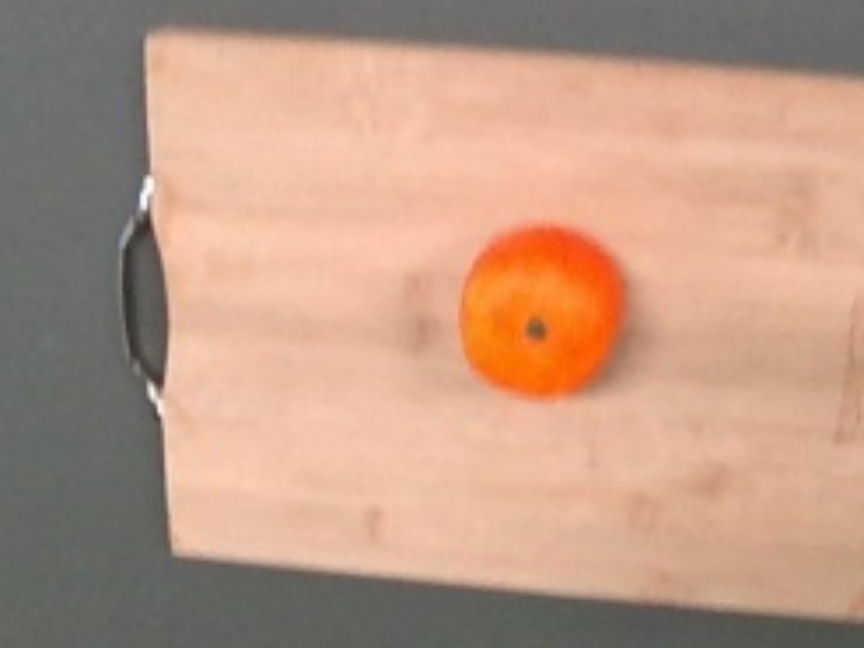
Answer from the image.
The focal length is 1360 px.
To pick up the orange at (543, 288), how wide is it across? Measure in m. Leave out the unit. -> 0.063
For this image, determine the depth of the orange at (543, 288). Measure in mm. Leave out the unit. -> 520
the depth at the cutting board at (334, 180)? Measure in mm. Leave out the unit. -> 567
